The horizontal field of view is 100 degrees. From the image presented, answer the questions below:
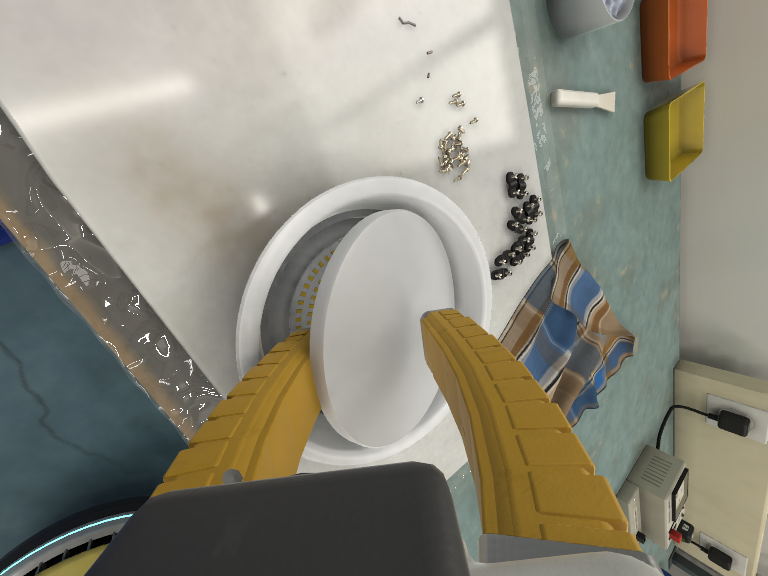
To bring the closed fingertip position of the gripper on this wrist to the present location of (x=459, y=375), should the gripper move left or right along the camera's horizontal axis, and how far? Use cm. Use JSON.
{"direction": "right", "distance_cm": 2.8}

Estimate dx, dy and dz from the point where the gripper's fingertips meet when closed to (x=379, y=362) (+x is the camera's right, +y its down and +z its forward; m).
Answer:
(0.001, 0.008, -0.003)

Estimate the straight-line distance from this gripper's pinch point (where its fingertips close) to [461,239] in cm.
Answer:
9.0

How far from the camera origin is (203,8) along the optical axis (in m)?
0.152

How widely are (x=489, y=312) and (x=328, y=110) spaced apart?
0.546 ft

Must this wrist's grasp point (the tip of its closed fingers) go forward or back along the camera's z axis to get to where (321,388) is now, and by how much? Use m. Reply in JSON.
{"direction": "back", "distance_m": 0.030}

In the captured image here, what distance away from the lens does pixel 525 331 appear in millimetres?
336

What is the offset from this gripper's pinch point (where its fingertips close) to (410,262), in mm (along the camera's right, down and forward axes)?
(18, -45, 16)

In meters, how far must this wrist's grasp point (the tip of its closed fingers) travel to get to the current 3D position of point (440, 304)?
0.067

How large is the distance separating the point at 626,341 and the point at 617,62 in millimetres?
372

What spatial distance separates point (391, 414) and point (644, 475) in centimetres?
69.6

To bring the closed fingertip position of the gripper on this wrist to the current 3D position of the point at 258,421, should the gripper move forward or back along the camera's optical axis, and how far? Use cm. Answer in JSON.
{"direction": "back", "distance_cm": 7.0}

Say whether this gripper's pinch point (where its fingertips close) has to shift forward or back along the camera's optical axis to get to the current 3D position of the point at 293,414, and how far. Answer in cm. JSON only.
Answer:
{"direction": "back", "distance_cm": 5.2}

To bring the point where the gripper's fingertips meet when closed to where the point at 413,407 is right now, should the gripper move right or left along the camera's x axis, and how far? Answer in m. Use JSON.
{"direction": "right", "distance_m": 0.021}

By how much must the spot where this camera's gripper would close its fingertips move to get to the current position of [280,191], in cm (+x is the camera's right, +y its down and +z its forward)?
(-5.6, -8.5, 1.7)

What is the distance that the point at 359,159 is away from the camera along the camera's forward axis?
207 millimetres

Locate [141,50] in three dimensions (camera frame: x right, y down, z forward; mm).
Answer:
(-107, -105, 142)

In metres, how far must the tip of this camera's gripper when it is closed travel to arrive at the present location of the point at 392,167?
0.126

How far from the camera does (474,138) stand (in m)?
0.260

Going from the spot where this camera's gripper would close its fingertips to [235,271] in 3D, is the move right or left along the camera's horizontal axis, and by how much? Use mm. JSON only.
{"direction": "left", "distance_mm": 78}
